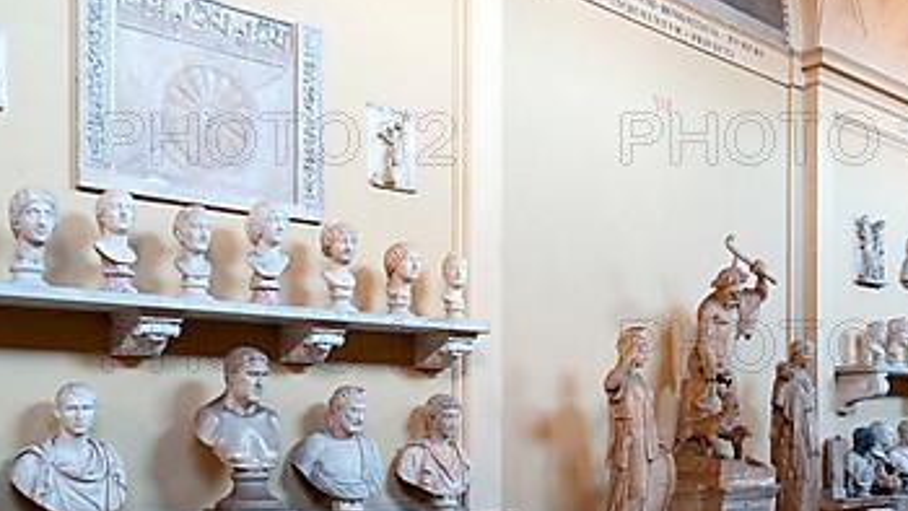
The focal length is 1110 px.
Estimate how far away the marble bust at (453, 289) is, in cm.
622.7
